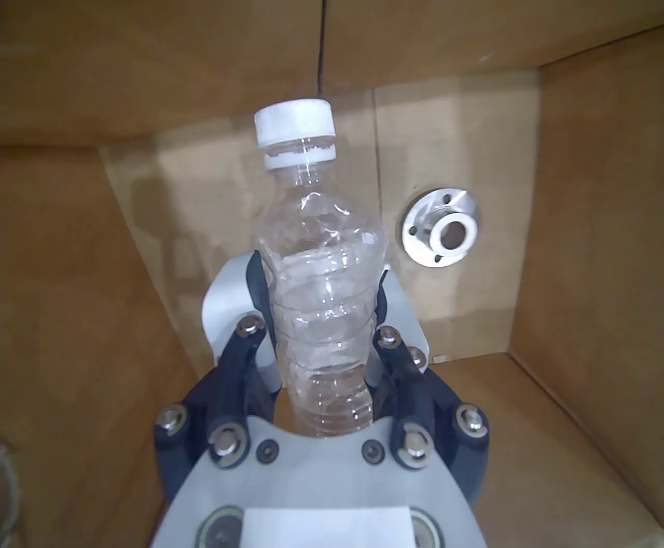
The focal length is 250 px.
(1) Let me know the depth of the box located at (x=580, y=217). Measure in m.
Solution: 0.139 m
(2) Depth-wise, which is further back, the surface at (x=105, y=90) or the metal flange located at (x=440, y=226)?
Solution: The metal flange located at (x=440, y=226)
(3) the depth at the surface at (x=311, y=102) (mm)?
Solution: 95 mm
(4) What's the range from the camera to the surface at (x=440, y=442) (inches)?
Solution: 2.8 in
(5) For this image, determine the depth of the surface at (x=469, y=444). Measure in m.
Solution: 0.066 m
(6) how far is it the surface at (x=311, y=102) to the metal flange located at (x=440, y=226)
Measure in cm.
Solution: 10.9 cm
